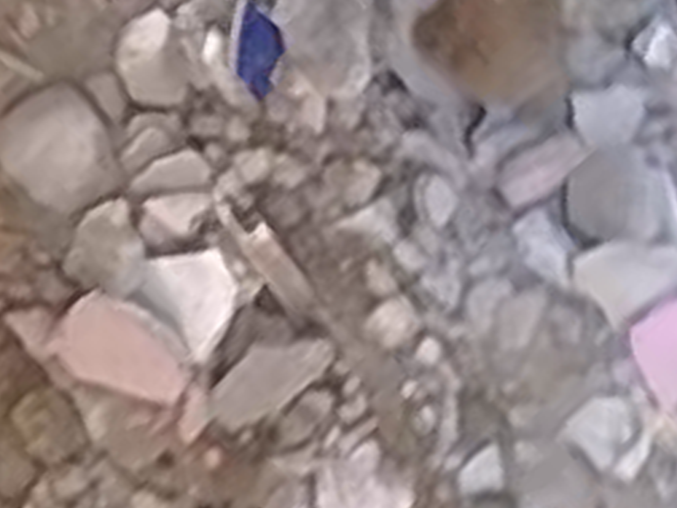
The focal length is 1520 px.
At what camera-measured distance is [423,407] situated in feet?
3.82

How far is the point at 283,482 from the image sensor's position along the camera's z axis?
44.02 inches

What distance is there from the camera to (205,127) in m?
1.09

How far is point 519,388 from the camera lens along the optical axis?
1.17 meters

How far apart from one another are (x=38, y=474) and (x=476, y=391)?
1.088 feet

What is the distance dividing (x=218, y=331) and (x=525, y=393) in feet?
0.82

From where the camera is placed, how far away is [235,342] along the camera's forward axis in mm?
1092

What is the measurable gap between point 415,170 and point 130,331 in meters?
0.24

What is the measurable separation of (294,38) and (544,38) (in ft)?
0.58

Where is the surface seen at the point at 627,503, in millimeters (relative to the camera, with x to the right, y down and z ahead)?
(225, 195, 1171)

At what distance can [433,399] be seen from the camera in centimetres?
116.4

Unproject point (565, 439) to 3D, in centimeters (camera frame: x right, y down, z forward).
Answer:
(17.6, 14.5, 117.5)

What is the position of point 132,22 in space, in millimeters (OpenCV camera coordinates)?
(-143, -162, 1087)

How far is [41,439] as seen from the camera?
1.16 metres

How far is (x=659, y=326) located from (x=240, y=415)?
1.046ft

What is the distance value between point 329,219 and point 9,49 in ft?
0.84

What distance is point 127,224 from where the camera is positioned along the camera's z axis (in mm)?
1076

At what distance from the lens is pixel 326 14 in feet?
3.53
